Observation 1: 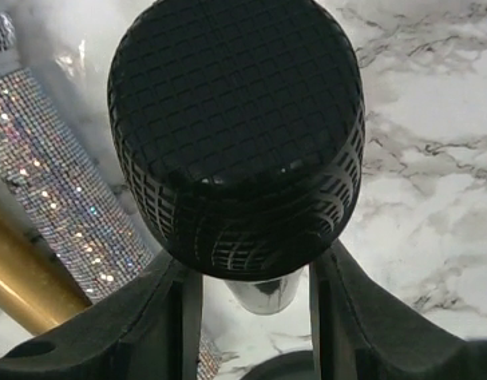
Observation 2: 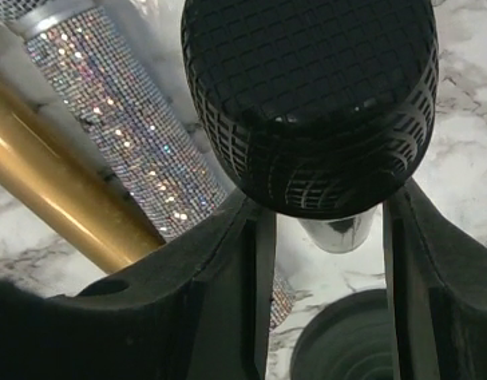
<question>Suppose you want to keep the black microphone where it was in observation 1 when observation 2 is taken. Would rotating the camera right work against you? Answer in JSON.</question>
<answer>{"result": "no"}</answer>
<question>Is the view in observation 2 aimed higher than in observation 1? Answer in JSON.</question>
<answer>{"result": "no"}</answer>
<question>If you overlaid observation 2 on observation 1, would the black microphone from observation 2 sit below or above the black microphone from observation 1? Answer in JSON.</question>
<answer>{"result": "above"}</answer>
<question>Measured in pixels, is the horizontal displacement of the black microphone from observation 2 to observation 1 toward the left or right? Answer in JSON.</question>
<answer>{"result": "left"}</answer>
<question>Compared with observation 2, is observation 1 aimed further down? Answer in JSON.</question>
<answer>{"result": "no"}</answer>
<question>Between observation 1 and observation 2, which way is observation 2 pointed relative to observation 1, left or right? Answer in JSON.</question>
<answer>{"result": "left"}</answer>
